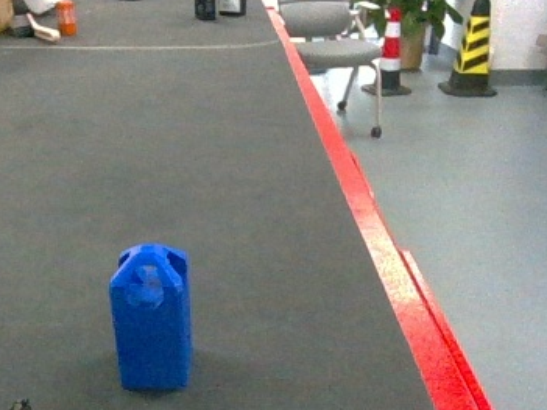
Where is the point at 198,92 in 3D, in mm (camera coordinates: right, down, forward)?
(-132, -194, 1100)

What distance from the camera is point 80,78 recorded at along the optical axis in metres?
1.183

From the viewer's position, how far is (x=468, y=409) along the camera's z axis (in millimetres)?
395

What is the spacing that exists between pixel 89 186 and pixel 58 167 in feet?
0.259

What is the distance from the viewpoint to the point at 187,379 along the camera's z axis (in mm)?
413

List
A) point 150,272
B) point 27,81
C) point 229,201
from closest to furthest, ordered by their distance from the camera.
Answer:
point 150,272 → point 229,201 → point 27,81

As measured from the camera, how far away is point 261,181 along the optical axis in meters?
0.756

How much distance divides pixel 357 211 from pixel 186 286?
1.081ft

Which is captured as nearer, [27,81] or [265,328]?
[265,328]

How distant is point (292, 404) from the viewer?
1.300 feet

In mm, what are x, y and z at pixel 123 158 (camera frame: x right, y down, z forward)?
(-199, -61, 821)

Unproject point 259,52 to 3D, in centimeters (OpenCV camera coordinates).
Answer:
(-3.5, -33.8, 142.8)

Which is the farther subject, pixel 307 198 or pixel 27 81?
pixel 27 81

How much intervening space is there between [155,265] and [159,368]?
0.235 ft

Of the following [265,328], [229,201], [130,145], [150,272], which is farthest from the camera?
[130,145]

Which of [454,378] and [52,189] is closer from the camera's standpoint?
[454,378]

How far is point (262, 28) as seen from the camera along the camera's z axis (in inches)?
67.40

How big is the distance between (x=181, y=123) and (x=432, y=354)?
604mm

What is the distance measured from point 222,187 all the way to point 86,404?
38.1cm

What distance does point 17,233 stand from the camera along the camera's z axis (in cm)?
61.4

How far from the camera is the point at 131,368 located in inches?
15.44

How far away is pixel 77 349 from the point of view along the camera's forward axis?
439 millimetres

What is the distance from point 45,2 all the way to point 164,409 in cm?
180.1
